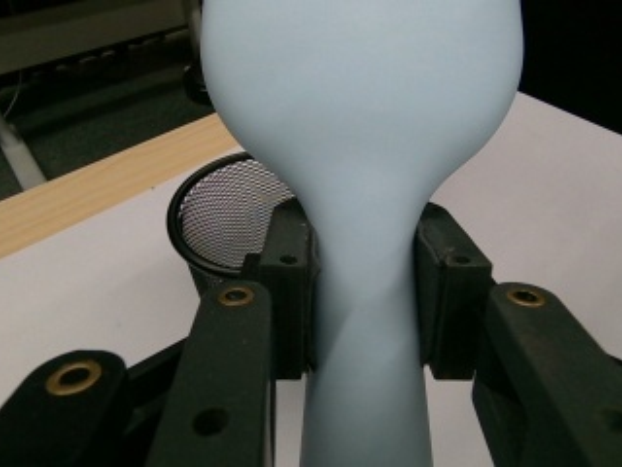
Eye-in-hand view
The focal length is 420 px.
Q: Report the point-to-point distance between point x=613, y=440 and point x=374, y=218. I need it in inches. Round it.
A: That's roughly 2 in.
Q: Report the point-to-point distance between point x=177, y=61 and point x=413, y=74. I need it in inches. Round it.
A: That's roughly 81 in.
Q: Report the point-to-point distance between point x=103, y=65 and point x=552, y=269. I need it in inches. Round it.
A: That's roughly 81 in.
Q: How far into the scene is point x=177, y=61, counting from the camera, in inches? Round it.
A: I'd estimate 75 in.
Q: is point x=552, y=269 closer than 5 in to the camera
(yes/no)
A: No
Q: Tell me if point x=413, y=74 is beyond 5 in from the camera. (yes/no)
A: No
